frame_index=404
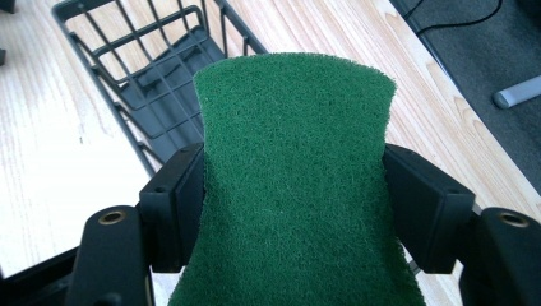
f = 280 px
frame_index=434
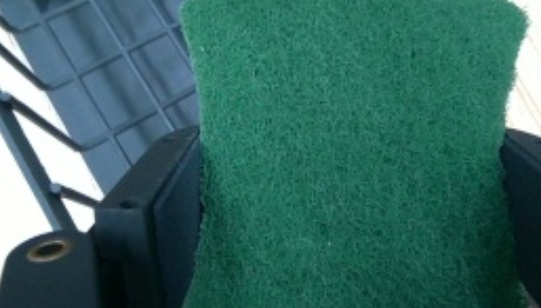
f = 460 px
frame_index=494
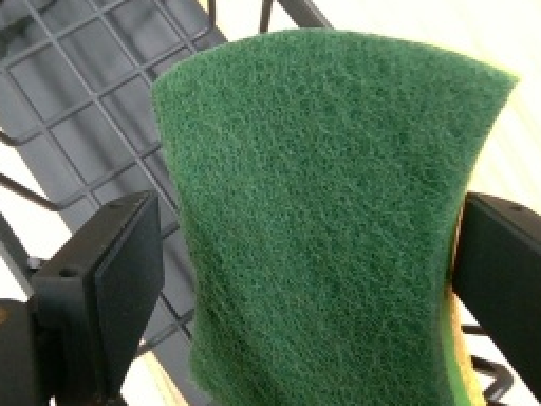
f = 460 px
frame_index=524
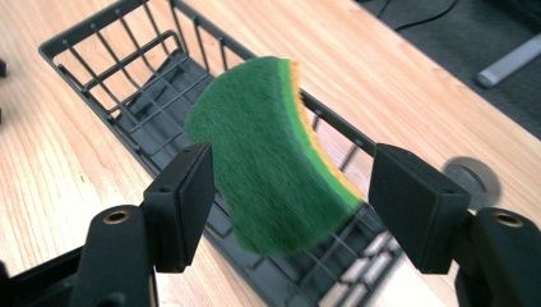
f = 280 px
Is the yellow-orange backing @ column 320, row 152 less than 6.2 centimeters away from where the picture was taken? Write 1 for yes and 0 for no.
0
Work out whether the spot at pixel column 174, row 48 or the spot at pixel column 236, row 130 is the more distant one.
spot at pixel column 174, row 48
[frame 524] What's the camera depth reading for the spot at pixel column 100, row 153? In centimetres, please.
25.3
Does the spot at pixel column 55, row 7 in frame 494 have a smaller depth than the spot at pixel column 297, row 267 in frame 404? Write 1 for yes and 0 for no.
0
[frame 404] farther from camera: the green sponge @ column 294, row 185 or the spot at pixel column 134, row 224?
green sponge @ column 294, row 185
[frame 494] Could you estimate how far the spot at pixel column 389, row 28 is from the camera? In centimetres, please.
23.5
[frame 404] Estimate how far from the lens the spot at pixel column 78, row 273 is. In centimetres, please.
5.0
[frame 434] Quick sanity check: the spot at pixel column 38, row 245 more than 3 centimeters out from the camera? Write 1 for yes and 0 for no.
1
